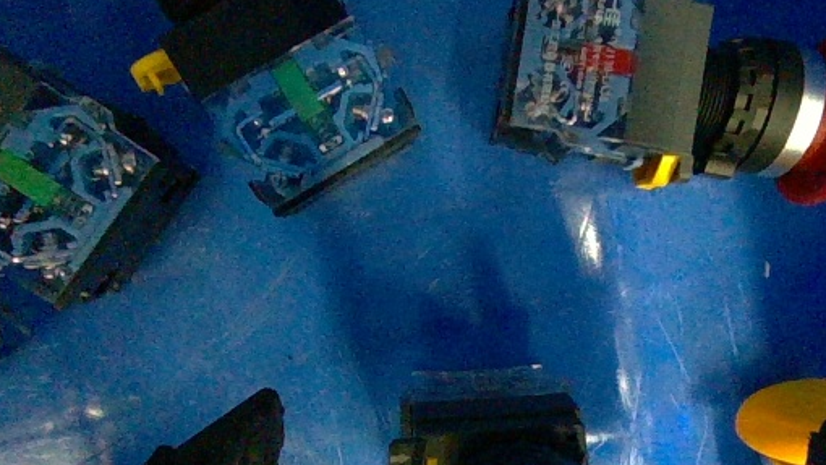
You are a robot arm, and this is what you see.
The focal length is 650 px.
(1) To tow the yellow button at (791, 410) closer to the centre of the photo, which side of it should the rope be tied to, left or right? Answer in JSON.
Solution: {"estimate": "left"}
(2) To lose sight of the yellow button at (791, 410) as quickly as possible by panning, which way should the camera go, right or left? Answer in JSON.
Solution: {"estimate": "left"}
